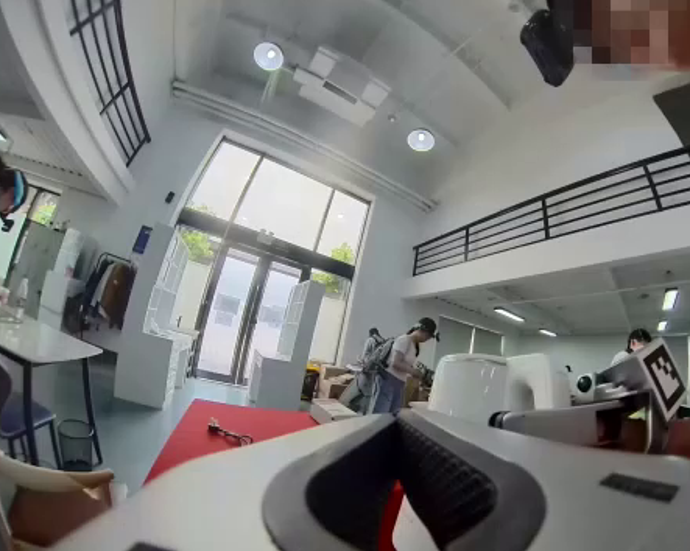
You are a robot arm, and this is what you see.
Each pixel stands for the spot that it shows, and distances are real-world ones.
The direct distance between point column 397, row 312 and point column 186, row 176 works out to 4.22 metres.
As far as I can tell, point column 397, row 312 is 4.30 metres from the camera.
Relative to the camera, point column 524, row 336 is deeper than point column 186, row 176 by 1.52 metres.
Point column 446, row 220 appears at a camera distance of 4.05 metres.
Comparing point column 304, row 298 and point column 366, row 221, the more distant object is point column 366, row 221.
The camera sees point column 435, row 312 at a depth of 4.62 metres.
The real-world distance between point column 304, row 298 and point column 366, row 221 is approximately 2.21 metres.
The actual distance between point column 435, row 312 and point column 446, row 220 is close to 1.90 metres.
